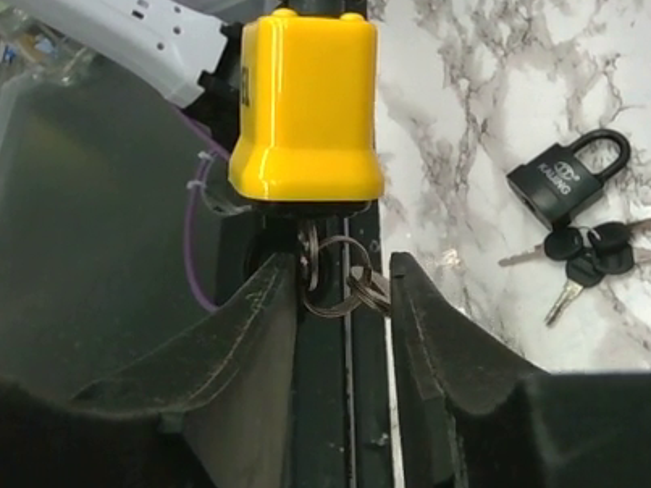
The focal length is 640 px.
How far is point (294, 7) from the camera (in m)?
0.119
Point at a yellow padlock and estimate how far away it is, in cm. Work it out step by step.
Position in the image: (306, 109)
Edge pixels: (305, 16), (305, 202)
Size in pixels = 202 - 16 = 186 px
Real size ~ 3.4 cm
Depth = focal length * real size / size in pixels = 640 * 3.4 / 186 = 11.7 cm
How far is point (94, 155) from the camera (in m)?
0.754
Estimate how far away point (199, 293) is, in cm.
58.1
